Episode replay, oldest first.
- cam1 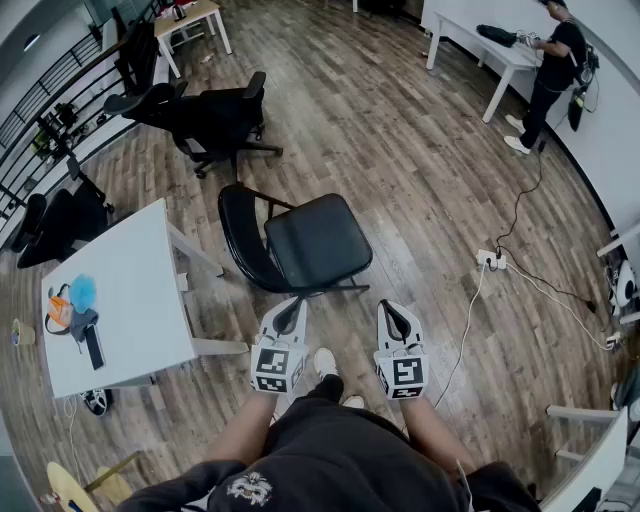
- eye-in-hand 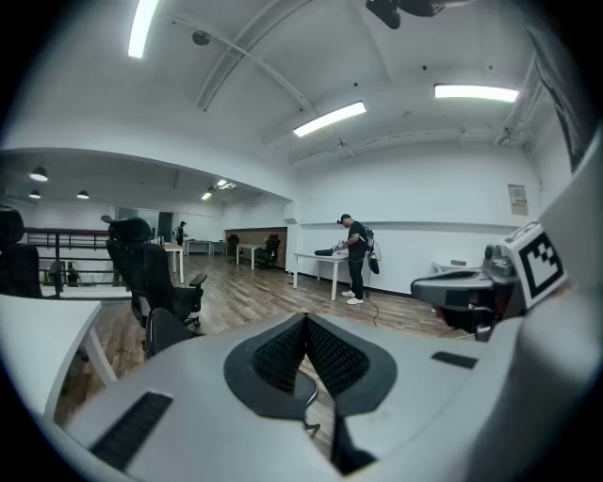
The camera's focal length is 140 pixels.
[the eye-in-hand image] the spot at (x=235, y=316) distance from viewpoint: 5.3 feet
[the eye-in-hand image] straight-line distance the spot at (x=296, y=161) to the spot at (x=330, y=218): 6.1 feet
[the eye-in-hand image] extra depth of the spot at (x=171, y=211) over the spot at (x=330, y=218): 3.5 feet
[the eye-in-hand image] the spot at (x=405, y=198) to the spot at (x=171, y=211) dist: 25.2 feet
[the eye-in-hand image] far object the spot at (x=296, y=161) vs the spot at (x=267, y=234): the spot at (x=267, y=234)
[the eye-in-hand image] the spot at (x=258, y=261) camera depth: 16.3 feet
